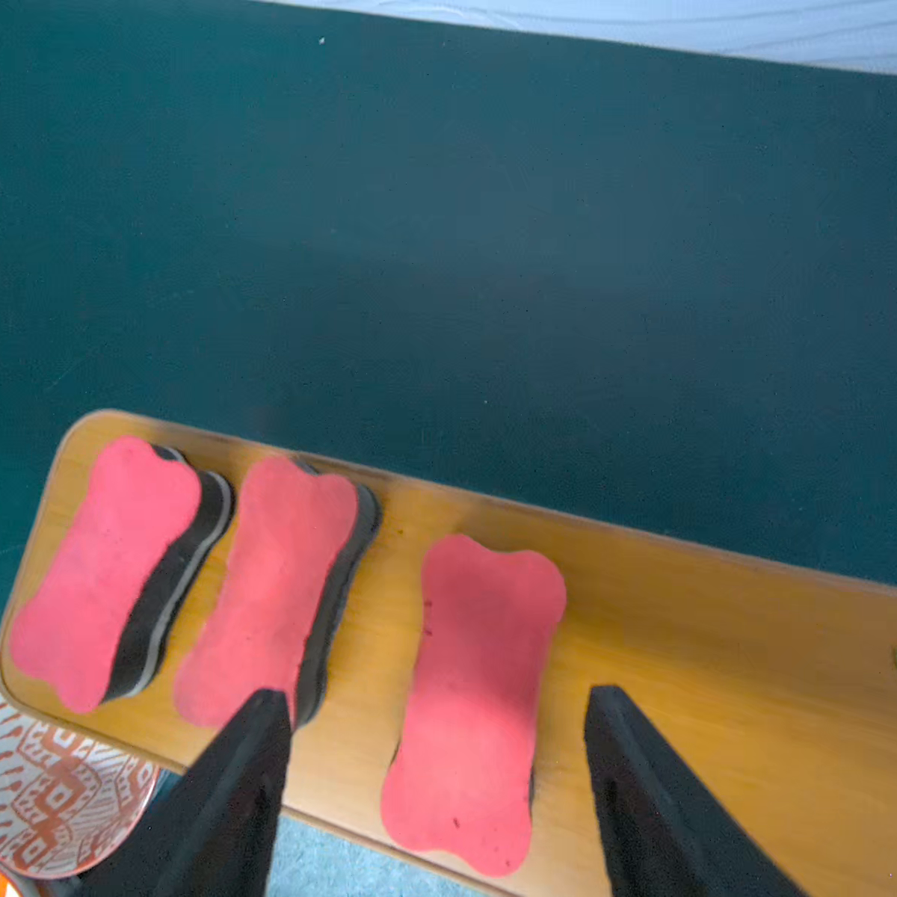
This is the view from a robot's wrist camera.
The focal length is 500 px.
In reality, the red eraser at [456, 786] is 3.1 centimetres wide.
